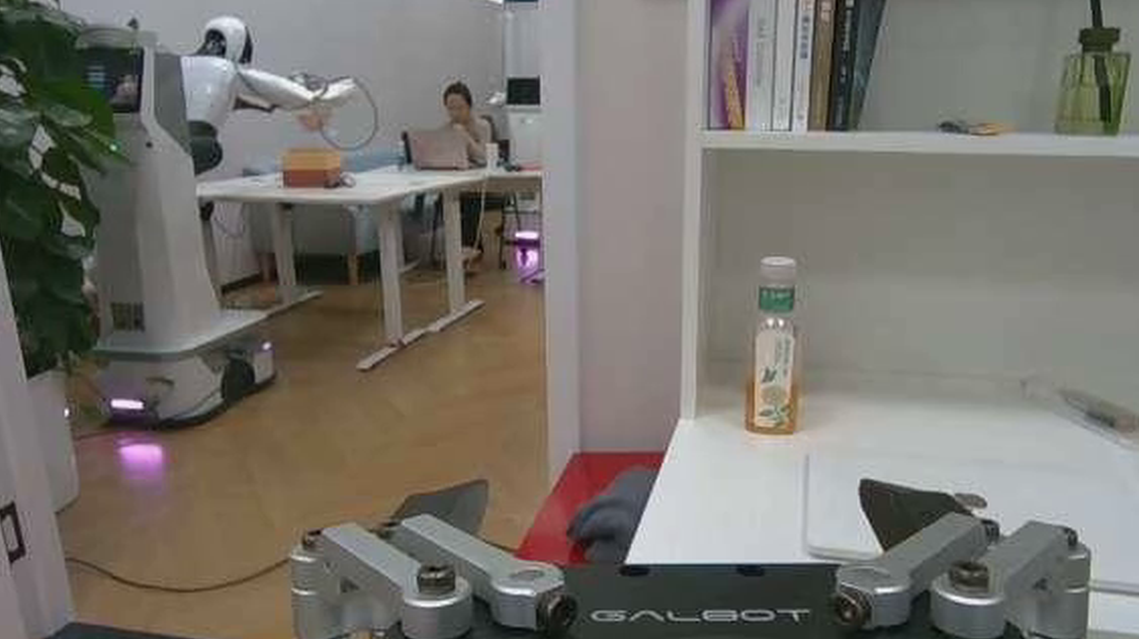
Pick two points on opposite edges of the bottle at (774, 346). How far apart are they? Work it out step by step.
Actual size: about 20.5 cm
Edge pixels: (770, 434), (780, 258)
Size in the image = sqrt((780 - 770)^2 + (434 - 258)^2) = 176 px
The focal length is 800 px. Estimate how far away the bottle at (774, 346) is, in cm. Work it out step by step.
Depth = focal length * actual size / size in the image = 800 * 20.5 / 176 = 93.2 cm
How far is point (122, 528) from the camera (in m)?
2.117
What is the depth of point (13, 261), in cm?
194.4
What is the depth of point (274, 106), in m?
3.017
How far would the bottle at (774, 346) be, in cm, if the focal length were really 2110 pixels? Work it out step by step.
Depth = focal length * actual size / size in the image = 2110 * 20.5 / 176 = 245.8 cm
